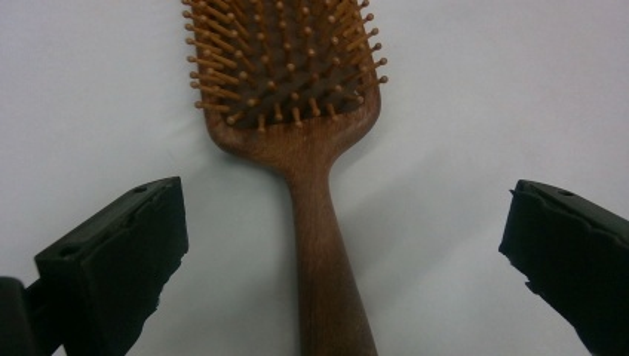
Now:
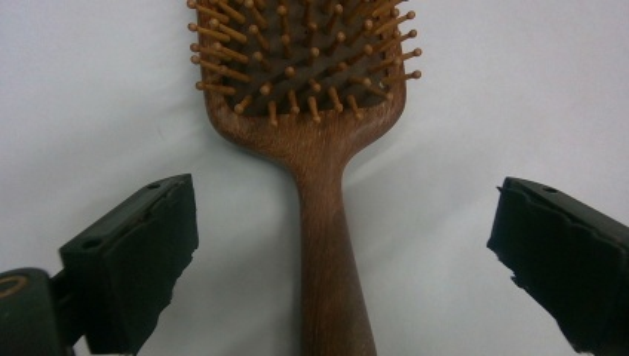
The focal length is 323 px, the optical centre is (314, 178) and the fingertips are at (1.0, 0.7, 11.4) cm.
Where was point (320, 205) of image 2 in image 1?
[309, 201]
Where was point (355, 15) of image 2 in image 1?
[325, 36]
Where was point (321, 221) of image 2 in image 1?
[311, 215]
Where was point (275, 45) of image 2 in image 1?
[259, 67]
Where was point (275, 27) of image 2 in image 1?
[258, 53]
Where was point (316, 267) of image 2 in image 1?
[309, 257]
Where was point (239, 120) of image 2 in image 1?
[234, 133]
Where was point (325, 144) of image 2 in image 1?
[310, 148]
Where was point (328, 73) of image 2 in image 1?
[307, 85]
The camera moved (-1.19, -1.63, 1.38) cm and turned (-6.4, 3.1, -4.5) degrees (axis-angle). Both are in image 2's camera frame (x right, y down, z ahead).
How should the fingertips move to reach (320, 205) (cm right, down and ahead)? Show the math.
In image 1: (309, 201)
Lens distortion: small
With the camera's turn undone = (309, 201) rotated by (6.4, -3.1, 4.5) degrees = (291, 164)
Disparity in y = 164 - 205 = -41 px
Pixels from centre = 164 - 178 = -14 px
Depth = (focal length · move down - pixels from centre · move ahead) / disparity = (323 · (-1.63) - (-14) · 1.38) / (-41) = (-526.49 - (-19.32)) / (-41) = -507.17 / (-41) = 12.4 cm
Right of the camera = (x - centre x) · depth / focal length = (320 - 314) · 12.4 / 323 = 0.2 cm
Down from the camera = (y - centre y) · depth / focal length = (205 - 178) · 12.4 / 323 = 1.0 cm
From the fingertips = (right, down, depth) - fingertips = (0.2, 1.0, 12.4) - (1.0, 0.7, 11.4) = (-0.8, 0.3, 1.0) cm
Between the fingers? maybe
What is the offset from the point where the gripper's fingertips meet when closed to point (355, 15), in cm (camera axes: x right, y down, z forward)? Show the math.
In image 1: (325, 36)
Lens distortion: small
With the camera's turn undone = (325, 36) rotated by (6.4, -3.1, 4.5) degrees = (321, -9)
Disparity in x = 321 - 355 = -34 px
Pixels from centre = 321 - 314 = 7 px
Depth = (focal length · move right - pixels from centre · move ahead) / disparity = (323 · (-1.19) - 7 · 1.38) / (-34) = (-384.37 - 9.66) / (-34) = -394.03 / (-34) = 11.6 cm
Right of the camera = (x - centre x) · depth / focal length = (355 - 314) · 11.6 / 323 = 1.5 cm
Down from the camera = (y - centre y) · depth / focal length = (15 - 178) · 11.6 / 323 = -5.9 cm
From the fingertips = (right, down, depth) - fingertips = (1.5, -5.9, 11.6) - (1.0, 0.7, 11.4) = (0.5, -6.6, 0.2) cm
Between the fingers? no
